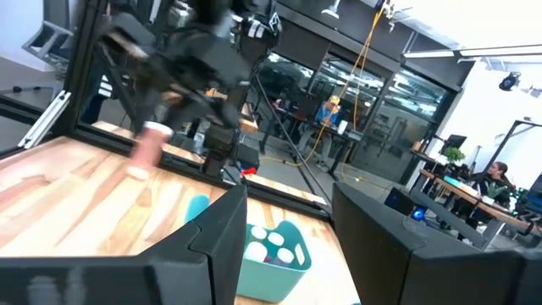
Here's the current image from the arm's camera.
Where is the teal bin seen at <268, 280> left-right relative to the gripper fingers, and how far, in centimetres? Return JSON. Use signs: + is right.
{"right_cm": -1.3}
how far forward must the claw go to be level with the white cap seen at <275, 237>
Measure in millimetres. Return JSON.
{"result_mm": 298}
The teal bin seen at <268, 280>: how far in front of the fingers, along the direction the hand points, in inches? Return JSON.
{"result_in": 7.9}
